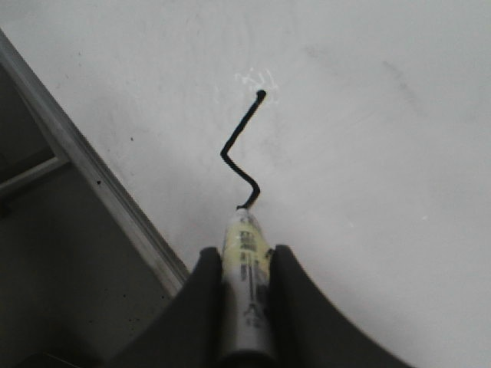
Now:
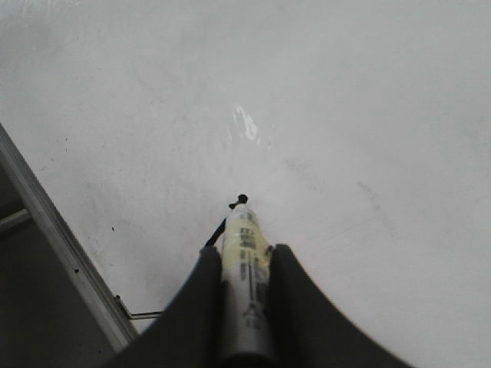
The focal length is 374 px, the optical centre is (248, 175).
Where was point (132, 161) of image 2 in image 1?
[146, 68]
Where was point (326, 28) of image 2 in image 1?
out of view
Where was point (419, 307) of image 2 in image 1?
[445, 183]
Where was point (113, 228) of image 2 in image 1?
[131, 138]
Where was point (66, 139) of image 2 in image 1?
[79, 54]
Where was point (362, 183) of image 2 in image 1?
[388, 62]
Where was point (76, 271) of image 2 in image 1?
[98, 182]
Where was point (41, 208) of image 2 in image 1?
[60, 125]
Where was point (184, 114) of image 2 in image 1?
[197, 12]
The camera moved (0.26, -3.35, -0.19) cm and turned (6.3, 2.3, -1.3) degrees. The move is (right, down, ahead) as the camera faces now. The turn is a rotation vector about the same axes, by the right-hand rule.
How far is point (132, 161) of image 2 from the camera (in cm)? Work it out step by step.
Same point in image 1: (146, 68)
Lens distortion: small
Corrected for the turn = (146, 68) rotated by (-6.3, -2.3, 1.3) degrees = (134, 108)
Parallax in y = 108 - 161 = -53 px
Pixels from centre = 108 - 175 = -67 px
Depth = (focal length * move down - pixels from centre * move ahead) / parallax = (374 * (-3.35) - (-67) * (-0.19)) / (-53) = (-1252.9 - 12.73) / (-53) = -1265.63 / (-53) = 23.9 cm
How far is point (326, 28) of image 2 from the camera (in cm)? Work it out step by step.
Same point in image 1: out of view, so can't triangulate
Depth by eye: about 19.0 cm
